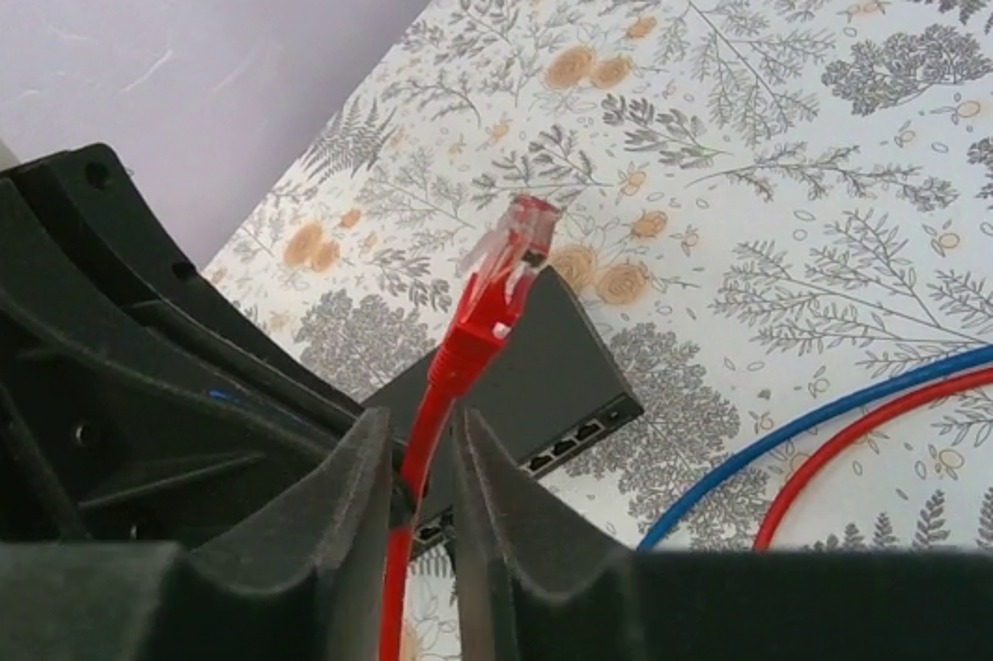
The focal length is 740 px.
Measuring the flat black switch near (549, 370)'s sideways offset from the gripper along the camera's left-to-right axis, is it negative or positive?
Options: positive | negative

positive

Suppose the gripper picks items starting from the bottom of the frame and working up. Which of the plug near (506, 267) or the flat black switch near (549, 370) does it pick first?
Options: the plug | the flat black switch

the flat black switch

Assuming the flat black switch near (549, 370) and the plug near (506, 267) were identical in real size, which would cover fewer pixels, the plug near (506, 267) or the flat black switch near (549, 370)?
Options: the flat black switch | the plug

the flat black switch

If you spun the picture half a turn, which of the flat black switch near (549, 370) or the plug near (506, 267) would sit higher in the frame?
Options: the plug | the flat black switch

the flat black switch

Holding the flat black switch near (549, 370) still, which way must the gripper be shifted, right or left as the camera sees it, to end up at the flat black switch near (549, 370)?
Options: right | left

right

